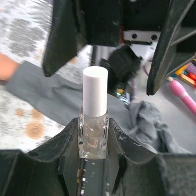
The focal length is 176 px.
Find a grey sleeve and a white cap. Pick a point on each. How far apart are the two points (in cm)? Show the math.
Grey sleeve: at (53, 94), depth ≈ 42.8 cm
White cap: at (95, 91), depth ≈ 10.4 cm
Offset across the image ≈ 10.5 cm
Depth offset = 42.8 − 10.4 = 32.4 cm
Distance = √(offset across the image² + depth offset²) = √(10.5² + 32.4²) = 34.1 cm
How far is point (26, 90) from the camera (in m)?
0.410
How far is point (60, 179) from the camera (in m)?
0.063
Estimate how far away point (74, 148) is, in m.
0.097
